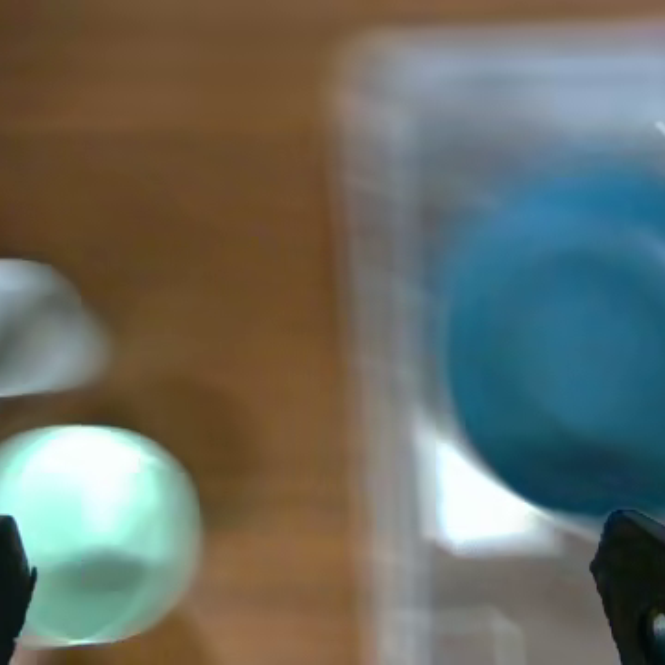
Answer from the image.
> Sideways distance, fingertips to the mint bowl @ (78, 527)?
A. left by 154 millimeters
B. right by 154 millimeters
A. left by 154 millimeters
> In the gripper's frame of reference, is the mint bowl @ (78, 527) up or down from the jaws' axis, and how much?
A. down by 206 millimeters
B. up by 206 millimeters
A. down by 206 millimeters
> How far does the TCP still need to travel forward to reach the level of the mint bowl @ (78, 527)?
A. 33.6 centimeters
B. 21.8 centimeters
B. 21.8 centimeters
